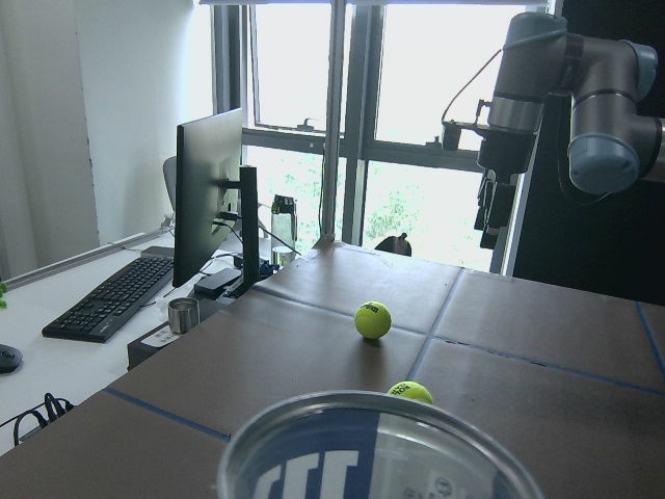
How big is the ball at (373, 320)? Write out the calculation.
True span ≈ 6.5 cm
Endpoints: (373, 301), (373, 338)
Apparent span = 338 − 301 = 37 px
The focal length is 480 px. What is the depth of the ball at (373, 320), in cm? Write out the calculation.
Distance from the camera = focal length × true span / apparent span = 480 × 6.5 / 37 = 84.3 cm
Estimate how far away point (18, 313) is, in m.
1.097
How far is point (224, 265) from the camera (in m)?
1.394
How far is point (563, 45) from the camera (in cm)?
62.4
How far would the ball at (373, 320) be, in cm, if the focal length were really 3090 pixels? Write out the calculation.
Distance from the camera = focal length × true span / apparent span = 3090 × 6.5 / 37 = 542.8 cm
